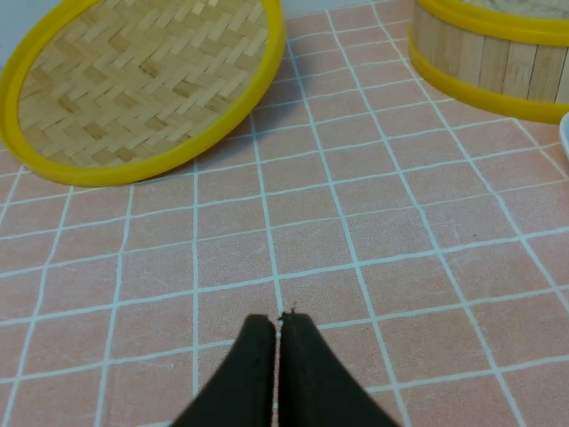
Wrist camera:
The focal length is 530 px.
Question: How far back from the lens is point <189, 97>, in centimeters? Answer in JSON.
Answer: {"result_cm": 44.4}

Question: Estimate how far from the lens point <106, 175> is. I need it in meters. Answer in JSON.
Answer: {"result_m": 0.392}

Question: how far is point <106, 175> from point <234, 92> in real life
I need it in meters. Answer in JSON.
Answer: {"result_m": 0.116}

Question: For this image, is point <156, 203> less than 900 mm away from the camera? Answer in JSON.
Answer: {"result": true}

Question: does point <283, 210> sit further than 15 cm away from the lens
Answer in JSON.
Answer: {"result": true}

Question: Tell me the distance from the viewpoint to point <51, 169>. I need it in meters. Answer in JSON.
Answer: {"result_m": 0.406}

